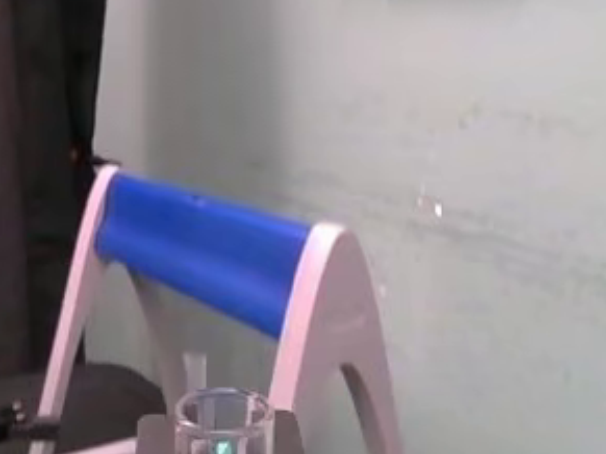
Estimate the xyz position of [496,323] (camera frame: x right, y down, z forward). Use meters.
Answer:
(0.193, 0.096, 0.889)

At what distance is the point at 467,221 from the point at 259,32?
41.9cm

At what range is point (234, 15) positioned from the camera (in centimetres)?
117.4

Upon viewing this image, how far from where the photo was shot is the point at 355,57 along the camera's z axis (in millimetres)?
992

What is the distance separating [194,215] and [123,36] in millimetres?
959

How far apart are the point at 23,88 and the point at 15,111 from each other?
1.28 inches

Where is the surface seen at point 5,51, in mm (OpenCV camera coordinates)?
(-379, -224, 991)

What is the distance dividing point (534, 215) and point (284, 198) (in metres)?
0.393

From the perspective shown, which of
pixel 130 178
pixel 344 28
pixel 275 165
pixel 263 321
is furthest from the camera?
pixel 275 165

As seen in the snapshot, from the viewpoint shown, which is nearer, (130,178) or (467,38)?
(130,178)

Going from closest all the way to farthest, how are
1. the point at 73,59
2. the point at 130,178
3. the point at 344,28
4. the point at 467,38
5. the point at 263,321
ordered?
1. the point at 263,321
2. the point at 130,178
3. the point at 467,38
4. the point at 344,28
5. the point at 73,59

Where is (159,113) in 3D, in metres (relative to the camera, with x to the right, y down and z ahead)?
(-0.246, -0.194, 1.379)

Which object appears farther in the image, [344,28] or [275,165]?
[275,165]

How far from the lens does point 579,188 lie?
31.14 inches

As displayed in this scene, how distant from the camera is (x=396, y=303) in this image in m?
0.995

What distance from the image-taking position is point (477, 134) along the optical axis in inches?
34.27

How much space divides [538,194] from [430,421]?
0.305m

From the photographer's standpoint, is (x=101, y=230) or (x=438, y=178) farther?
(x=438, y=178)

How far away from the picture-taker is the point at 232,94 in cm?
120.1

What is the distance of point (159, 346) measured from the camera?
0.743 meters

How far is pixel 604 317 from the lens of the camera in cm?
79.4

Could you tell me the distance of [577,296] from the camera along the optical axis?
2.660 feet

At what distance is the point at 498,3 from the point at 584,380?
36.5 centimetres
